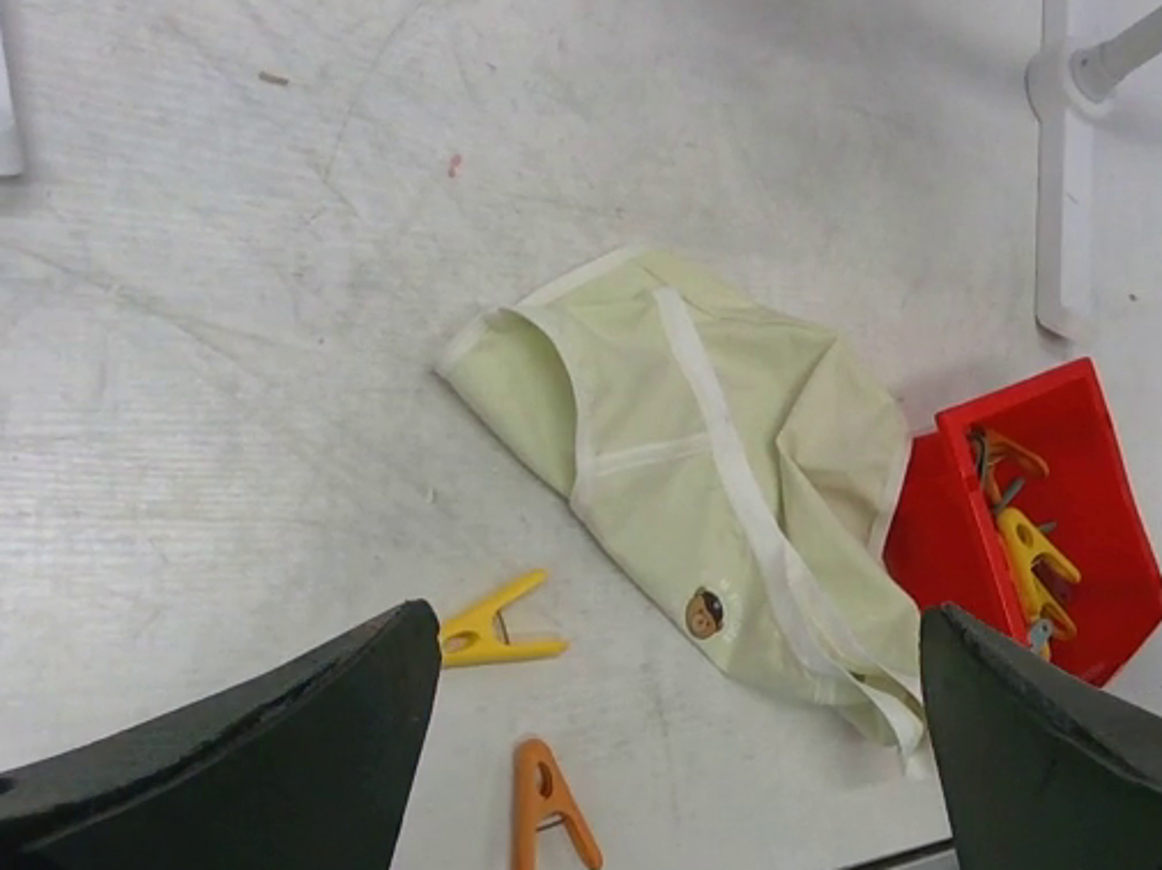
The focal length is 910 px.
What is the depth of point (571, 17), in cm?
41.5
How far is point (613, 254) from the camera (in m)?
0.398
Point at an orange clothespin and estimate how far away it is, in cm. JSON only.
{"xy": [541, 795], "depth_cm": 35.2}
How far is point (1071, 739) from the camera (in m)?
0.089
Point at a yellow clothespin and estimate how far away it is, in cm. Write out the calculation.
Position in the image: (475, 636)
Edges: (488, 596), (507, 662)
Apparent size = √((507 - 488)² + (662 - 596)²) = 69 px
True size ≈ 2.7 cm
Distance from the camera = focal length × true size / apparent size = 910 × 2.7 / 69 = 35.6 cm
